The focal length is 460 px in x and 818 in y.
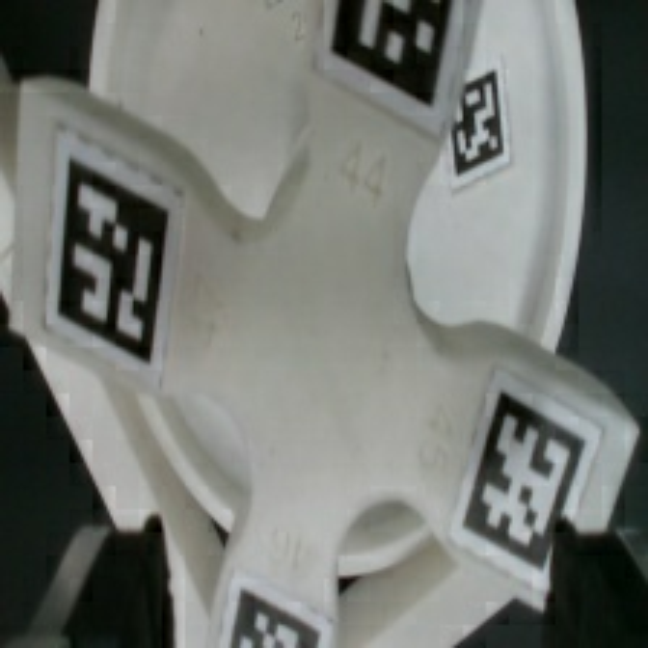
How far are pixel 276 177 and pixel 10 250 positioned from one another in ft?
0.356

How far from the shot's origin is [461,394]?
94 mm

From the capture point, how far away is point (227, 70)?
19.0 cm

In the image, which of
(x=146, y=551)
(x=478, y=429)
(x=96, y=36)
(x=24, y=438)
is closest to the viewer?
(x=146, y=551)

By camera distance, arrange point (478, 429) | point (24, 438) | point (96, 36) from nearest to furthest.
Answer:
point (478, 429), point (96, 36), point (24, 438)

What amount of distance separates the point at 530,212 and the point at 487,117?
30 millimetres

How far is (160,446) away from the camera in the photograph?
0.214m

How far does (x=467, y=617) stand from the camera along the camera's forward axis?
8.06 inches

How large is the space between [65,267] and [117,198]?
0.014 metres

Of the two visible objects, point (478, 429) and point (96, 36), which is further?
point (96, 36)

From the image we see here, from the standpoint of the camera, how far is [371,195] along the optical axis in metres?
0.086

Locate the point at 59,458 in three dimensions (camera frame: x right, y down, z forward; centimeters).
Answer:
(-13.5, 4.0, 23.0)

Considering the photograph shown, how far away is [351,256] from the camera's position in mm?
89

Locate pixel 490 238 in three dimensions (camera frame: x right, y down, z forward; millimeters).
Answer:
(71, -20, 200)

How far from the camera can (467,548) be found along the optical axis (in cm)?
10.1

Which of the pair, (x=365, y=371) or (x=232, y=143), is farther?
(x=232, y=143)

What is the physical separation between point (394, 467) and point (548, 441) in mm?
32

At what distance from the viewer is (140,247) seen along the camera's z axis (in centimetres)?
9.0

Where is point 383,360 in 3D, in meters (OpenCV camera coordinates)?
(0.011, 0.005, 0.093)

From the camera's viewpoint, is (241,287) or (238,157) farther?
(238,157)

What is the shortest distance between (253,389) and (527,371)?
56mm

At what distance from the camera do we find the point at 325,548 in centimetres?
10.1

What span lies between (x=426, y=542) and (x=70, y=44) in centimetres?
20.0
